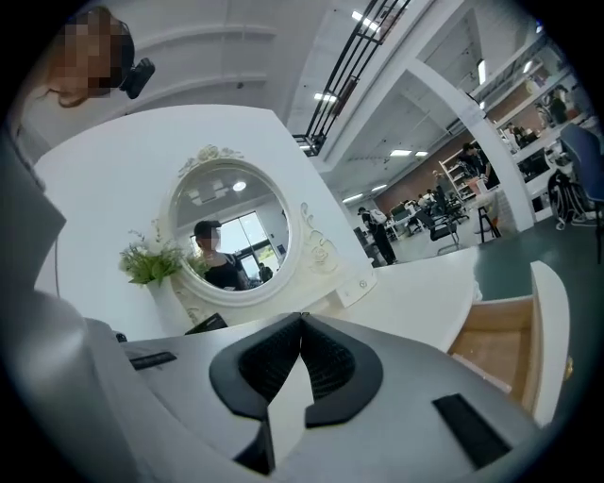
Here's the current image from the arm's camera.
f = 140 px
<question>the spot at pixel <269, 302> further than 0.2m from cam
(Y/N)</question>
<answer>Y</answer>
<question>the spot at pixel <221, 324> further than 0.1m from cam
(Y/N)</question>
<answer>Y</answer>
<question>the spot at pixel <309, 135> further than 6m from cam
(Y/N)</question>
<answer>N</answer>
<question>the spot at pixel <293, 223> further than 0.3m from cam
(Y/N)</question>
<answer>Y</answer>
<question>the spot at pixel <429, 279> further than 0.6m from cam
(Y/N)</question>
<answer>N</answer>
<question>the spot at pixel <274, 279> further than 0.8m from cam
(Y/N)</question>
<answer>N</answer>
